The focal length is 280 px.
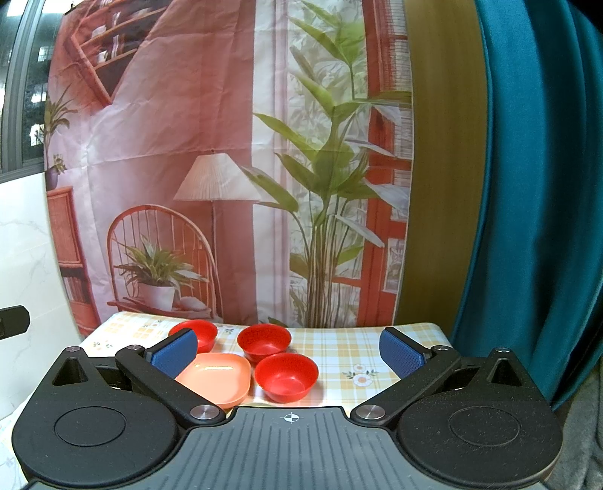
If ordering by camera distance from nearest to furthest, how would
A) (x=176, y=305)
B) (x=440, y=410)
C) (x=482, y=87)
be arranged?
(x=440, y=410)
(x=482, y=87)
(x=176, y=305)

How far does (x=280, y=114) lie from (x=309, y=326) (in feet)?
1.899

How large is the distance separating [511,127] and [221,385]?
90.7 centimetres

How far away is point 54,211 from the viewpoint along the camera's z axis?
79.4 centimetres

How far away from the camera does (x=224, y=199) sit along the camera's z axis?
0.711 metres

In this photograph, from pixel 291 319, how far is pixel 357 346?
231 mm

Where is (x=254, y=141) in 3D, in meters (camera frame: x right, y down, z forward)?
(-0.085, -0.299, 0.651)

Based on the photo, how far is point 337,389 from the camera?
0.511 metres

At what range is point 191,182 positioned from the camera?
0.704m

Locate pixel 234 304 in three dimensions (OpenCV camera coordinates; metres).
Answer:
(-0.163, 0.123, 0.823)

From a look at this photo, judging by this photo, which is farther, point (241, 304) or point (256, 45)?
point (241, 304)

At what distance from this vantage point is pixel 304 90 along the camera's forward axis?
59.4 centimetres

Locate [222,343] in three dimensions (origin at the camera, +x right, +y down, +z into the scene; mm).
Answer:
(-165, 197, 663)

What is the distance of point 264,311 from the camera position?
0.815 m

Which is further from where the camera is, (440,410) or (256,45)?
(256,45)

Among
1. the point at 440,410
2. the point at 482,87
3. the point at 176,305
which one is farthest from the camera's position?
the point at 176,305

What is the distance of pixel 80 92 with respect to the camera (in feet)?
2.083

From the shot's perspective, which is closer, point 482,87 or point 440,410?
point 440,410

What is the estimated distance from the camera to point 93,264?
0.847 meters

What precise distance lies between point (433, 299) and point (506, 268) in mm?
245

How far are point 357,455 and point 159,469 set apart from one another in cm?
3.8

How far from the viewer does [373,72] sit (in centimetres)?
55.5

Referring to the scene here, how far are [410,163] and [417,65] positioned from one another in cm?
27.7
